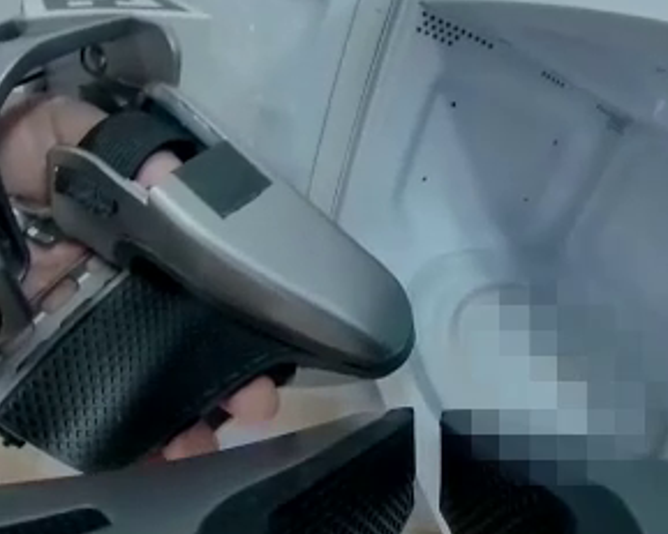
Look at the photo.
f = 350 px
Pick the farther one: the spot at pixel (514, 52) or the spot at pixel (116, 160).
the spot at pixel (514, 52)
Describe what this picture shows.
A hand wearing a grey and black gripper-like device is beside a pale, moulded surface with small holes, with dark textured gripper jaws along the bottom edge and a pixelated patch at the lower right.
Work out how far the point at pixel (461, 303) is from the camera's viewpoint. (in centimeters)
24 cm
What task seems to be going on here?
Someone seems to be using hand-held grippers at a pale moulded compartment, but the exact task isn't clear.
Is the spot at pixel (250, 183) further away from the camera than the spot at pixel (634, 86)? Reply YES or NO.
NO
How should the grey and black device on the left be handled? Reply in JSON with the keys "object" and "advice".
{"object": "grey and black hand-worn device", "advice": "Hold it by its rigid grey body, avoid pinching the fingers inside it, and do not pull on the strap."}
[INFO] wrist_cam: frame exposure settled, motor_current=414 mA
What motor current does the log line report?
The log line reports a motor current of 414 mA.
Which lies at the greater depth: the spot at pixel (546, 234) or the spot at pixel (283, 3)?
the spot at pixel (546, 234)
